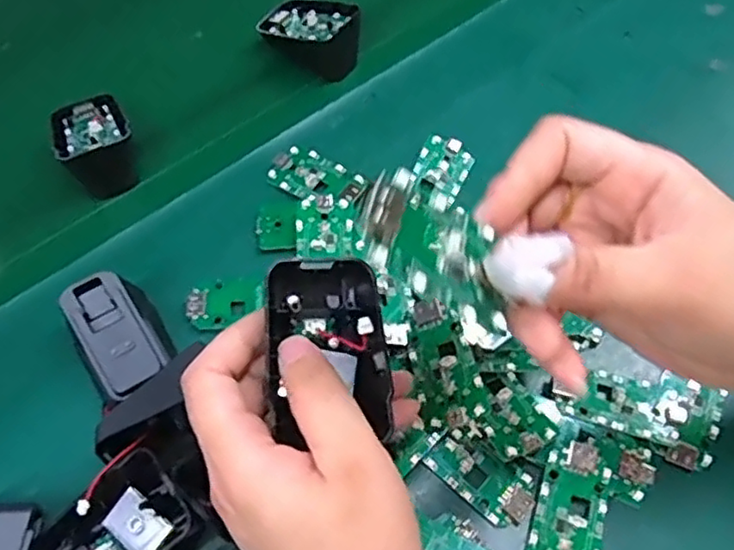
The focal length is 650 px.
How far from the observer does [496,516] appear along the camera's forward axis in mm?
300

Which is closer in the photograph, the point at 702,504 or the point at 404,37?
the point at 702,504

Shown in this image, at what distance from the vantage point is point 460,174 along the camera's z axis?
40.0 cm

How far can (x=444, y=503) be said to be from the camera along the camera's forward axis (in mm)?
300

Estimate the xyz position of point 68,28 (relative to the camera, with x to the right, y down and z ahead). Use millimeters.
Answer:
(-297, -245, 644)

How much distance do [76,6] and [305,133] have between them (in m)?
0.382

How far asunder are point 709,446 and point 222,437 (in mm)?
244

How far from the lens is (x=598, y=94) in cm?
45.0

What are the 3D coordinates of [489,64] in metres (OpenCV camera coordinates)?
(0.085, -0.146, 0.451)

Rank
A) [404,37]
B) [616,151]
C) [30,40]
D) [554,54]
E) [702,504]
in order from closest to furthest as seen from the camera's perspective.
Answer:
[616,151] → [702,504] → [554,54] → [30,40] → [404,37]

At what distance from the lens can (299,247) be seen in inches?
14.16

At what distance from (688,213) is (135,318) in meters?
0.250

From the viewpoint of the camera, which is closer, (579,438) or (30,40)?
(579,438)

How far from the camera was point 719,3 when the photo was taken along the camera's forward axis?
0.483 metres

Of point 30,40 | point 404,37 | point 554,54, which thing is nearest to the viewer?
point 554,54

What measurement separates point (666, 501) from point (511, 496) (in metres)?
0.074

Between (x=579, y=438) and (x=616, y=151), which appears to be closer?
(x=616, y=151)

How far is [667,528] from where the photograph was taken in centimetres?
30.1

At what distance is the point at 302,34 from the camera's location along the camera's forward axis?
0.443 metres

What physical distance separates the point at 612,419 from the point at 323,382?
0.170 metres

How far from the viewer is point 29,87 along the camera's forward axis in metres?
0.647

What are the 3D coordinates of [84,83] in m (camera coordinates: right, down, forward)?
(-0.288, -0.195, 0.661)

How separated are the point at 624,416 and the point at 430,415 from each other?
0.318 ft
